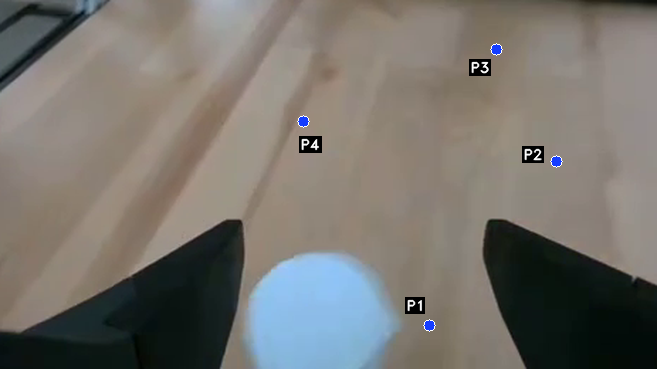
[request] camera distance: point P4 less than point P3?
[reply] Yes
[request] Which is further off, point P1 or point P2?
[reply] point P2
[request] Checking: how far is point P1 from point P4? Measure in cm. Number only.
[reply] 15.0
